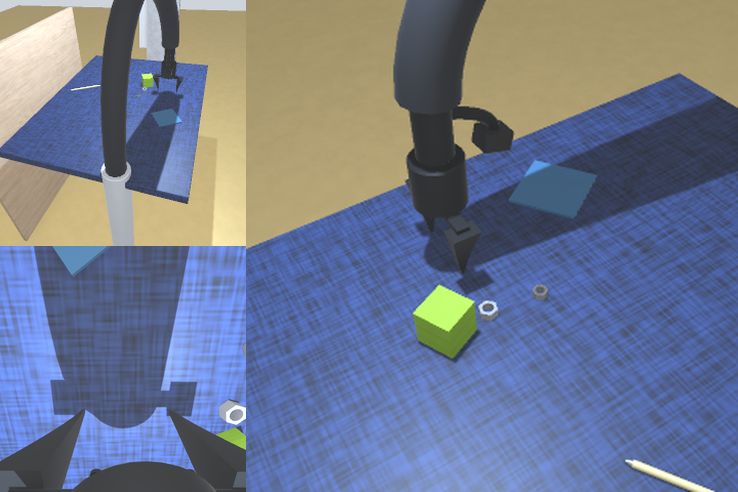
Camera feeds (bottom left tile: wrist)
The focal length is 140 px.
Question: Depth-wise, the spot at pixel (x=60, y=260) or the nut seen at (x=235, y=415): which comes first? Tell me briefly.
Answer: The spot at pixel (x=60, y=260).

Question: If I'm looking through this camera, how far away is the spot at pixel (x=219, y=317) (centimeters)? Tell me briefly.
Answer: 12.1 cm, roughly.

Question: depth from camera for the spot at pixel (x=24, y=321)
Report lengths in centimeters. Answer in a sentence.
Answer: I'd estimate 11.7 cm.

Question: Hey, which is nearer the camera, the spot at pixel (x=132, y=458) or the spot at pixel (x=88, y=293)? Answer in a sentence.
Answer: The spot at pixel (x=88, y=293) is the nearer one.

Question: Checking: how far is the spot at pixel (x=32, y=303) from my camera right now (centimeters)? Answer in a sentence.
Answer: Its depth is about 11.3 cm.

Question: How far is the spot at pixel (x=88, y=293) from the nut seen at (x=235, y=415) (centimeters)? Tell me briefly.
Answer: Around 18.1 cm, point to point.

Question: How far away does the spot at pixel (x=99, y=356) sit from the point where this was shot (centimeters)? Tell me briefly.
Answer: 12.6 cm, roughly.

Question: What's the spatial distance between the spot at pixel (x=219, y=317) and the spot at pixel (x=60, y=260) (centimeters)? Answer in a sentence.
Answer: They're about 13.8 cm apart.

